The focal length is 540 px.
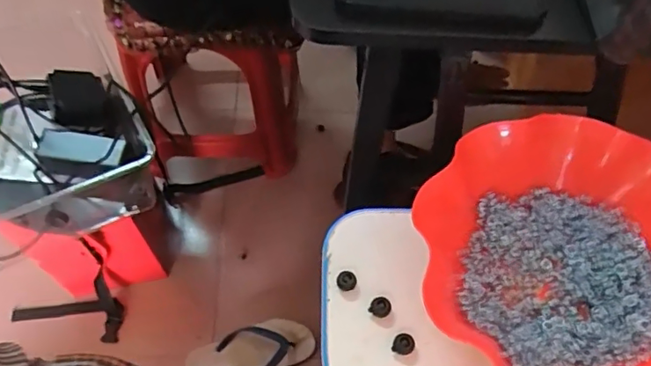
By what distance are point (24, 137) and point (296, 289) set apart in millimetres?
553

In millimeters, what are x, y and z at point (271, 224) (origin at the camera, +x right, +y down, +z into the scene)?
(-119, 93, 1185)

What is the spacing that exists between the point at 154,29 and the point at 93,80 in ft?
0.412

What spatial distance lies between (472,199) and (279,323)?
69.6 centimetres

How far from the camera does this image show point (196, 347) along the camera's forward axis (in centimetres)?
101.8

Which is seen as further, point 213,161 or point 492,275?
point 213,161

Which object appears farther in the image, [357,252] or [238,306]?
[238,306]

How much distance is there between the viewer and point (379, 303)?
1.335ft

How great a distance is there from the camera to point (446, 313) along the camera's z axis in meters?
0.365

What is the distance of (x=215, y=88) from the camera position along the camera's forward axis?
1357 millimetres

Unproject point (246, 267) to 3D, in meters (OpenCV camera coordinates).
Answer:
(-0.166, 0.178, 1.127)

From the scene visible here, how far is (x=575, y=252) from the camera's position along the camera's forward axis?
0.429 m

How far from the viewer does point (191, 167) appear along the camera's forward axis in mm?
1177

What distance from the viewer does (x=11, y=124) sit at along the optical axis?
0.833 meters

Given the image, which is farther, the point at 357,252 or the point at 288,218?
the point at 288,218

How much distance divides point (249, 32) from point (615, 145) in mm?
600

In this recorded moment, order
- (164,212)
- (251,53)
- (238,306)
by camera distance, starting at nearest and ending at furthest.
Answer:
(251,53)
(238,306)
(164,212)

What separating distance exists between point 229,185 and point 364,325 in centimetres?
86.4

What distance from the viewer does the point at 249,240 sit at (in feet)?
3.821

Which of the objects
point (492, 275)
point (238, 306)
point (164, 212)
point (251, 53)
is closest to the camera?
point (492, 275)

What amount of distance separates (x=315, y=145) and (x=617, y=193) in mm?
865

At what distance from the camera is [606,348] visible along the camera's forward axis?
37.6cm

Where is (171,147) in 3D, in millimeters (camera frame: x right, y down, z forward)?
(-316, -71, 1111)
